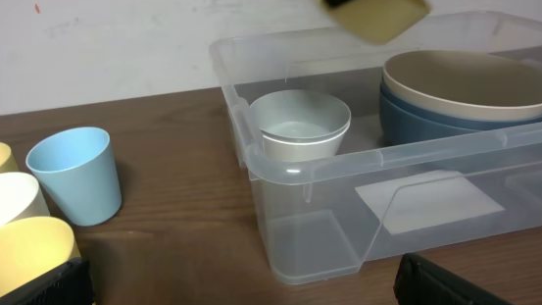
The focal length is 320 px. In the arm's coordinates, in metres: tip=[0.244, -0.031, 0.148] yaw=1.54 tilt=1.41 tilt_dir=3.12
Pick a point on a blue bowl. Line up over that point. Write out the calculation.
Blue bowl: pixel (458, 123)
Where the gripper would land: below the picture
Gap right in the picture ≈ 0.210 m
Gap up in the picture ≈ 0.214 m
Picture right, in the arm's axes = (cos(yaw), sin(yaw)) = (cos(1.54), sin(1.54)) = (0.031, 1.000)
Picture up, in the arm's axes = (-sin(yaw), cos(yaw)) = (-1.000, 0.031)
Move = gap right × picture right + gap up × picture up = 0.210 × (0.031, 1.000) + 0.214 × (-1.000, 0.031) = (-0.207, 0.217) m
Goal = tip + move = (0.244, -0.031) + (-0.207, 0.217) = (0.037, 0.186) m
Length of the move = √((-0.207)² + 0.217²) = 0.300 m
Lined up before moving (within 0.02 m)? 0.300 ≥ 0.02, so no
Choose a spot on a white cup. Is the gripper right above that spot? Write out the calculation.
White cup: pixel (1, 199)
Where the gripper would land: below the picture
Gap right in the picture ≈ -0.218 m
Gap up in the picture ≈ 0.150 m
Picture right, in the arm's axes = (cos(yaw), sin(yaw)) = (cos(1.54), sin(1.54)) = (0.031, 1.000)
Picture up, in the arm's axes = (-sin(yaw), cos(yaw)) = (-1.000, 0.031)
Move = gap right × picture right + gap up × picture up = -0.218 × (0.031, 1.000) + 0.150 × (-1.000, 0.031) = (-0.157, -0.213) m
Goal = tip + move = (0.244, -0.031) + (-0.157, -0.213) = (0.087, -0.244) m
Length of the move = √((-0.157)² + (-0.213)²) = 0.265 m
Lined up (within 0.02 m)? 0.265 ≥ 0.02, so no
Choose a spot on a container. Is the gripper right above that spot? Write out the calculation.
Container: pixel (331, 228)
Where the gripper would land: below the picture
Gap right in the picture ≈ 0.063 m
Gap up in the picture ≈ 0.098 m
Picture right, in the arm's axes = (cos(yaw), sin(yaw)) = (cos(1.54), sin(1.54)) = (0.031, 1.000)
Picture up, in the arm's axes = (-sin(yaw), cos(yaw)) = (-1.000, 0.031)
Move = gap right × picture right + gap up × picture up = 0.063 × (0.031, 1.000) + 0.098 × (-1.000, 0.031) = (-0.096, 0.066) m
Goal = tip + move = (0.244, -0.031) + (-0.096, 0.066) = (0.148, 0.035) m
Length of the move = √((-0.096)² + 0.066²) = 0.116 m
Lined up (within 0.02 m)? 0.116 ≥ 0.02, so no
